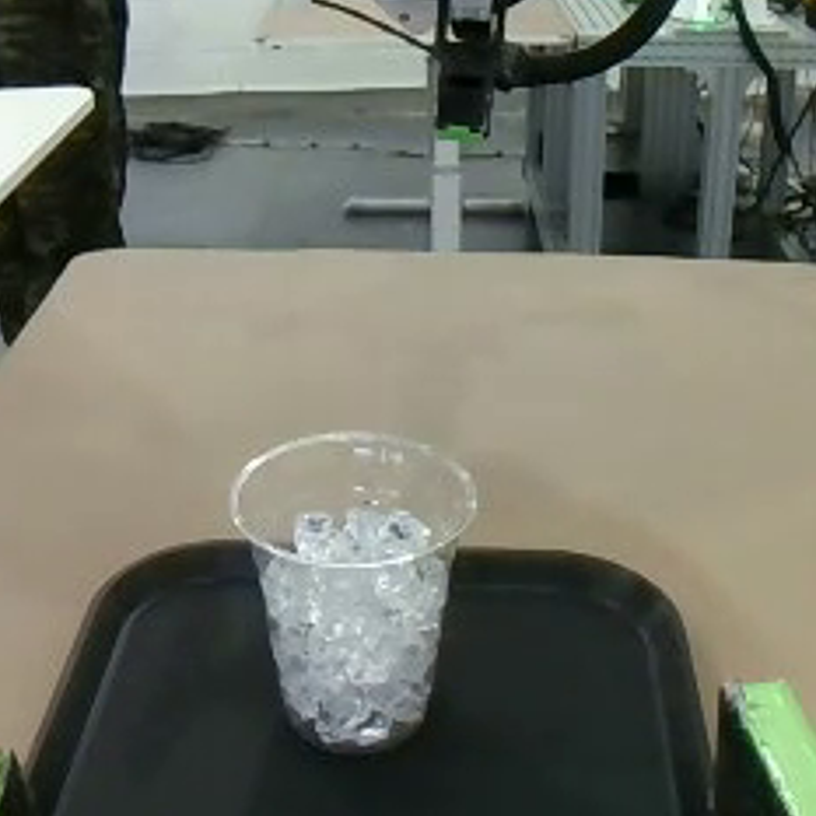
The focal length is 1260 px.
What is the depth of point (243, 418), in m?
0.73
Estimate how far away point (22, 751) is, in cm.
49.2
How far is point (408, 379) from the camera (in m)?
0.78
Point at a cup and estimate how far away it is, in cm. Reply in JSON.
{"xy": [358, 520], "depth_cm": 49.7}
